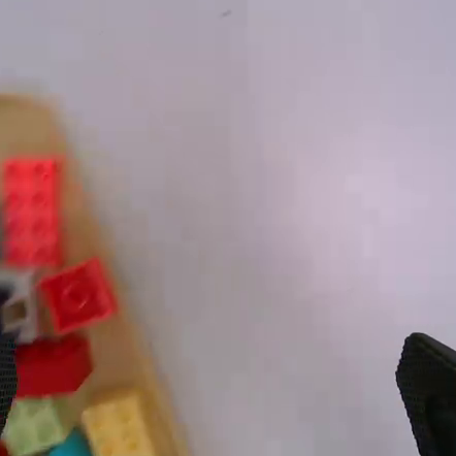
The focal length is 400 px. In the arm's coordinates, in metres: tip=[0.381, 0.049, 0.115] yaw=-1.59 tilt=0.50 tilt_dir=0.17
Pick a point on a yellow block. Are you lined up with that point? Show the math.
Yellow block: pixel (118, 427)
Going straight down, the gripper lands at: (232, 279)
Error right in the image ≈ -0.062 m
Error up in the image ≈ -0.080 m
Image right, in the arm's axes = (cos(yaw), sin(yaw)) = (cos(-1.59), sin(-1.59)) = (-0.019, -1.000)
Image up, in the arm's axes = (-sin(yaw), cos(yaw)) = (1.000, -0.019)
Move = error right × image right + error up × image up = -0.062 × (-0.019, -1.000) + (-0.080) × (1.000, -0.019) = (-0.079, 0.064) m
Goal = tip + move = (0.381, 0.049) + (-0.079, 0.064) = (0.302, 0.113) m
Length of the move = √((-0.079)² + 0.064²) = 0.102 m
Lined up (within 0.02 m)? 0.102 ≥ 0.02, so no
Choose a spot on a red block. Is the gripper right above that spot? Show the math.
Red block: pixel (32, 210)
Going straight down, the gripper lands at: (232, 279)
Error right in the image ≈ -0.112 m
Error up in the image ≈ 0.040 m
Image right, in the arm's axes = (cos(yaw), sin(yaw)) = (cos(-1.59), sin(-1.59)) = (-0.019, -1.000)
Image up, in the arm's axes = (-sin(yaw), cos(yaw)) = (1.000, -0.019)
Move = error right × image right + error up × image up = -0.112 × (-0.019, -1.000) + 0.040 × (1.000, -0.019) = (0.042, 0.111) m
Goal = tip + move = (0.381, 0.049) + (0.042, 0.111) = (0.423, 0.160) m
Length of the move = √(0.042² + 0.111²) = 0.119 m
Lined up (within 0.02 m)? 0.119 ≥ 0.02, so no
